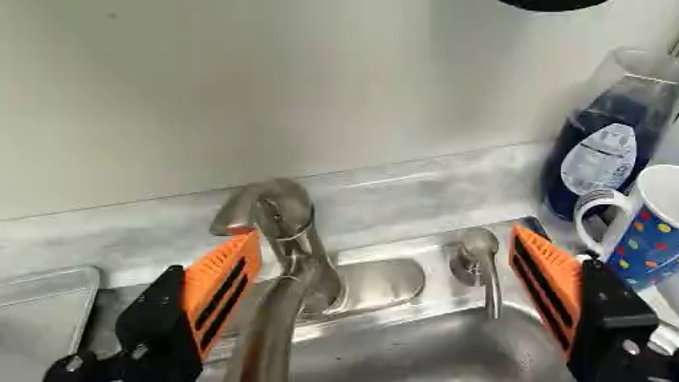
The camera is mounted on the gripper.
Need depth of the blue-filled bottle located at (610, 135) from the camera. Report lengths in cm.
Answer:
31.5 cm
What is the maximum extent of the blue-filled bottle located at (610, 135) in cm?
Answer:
20.8 cm
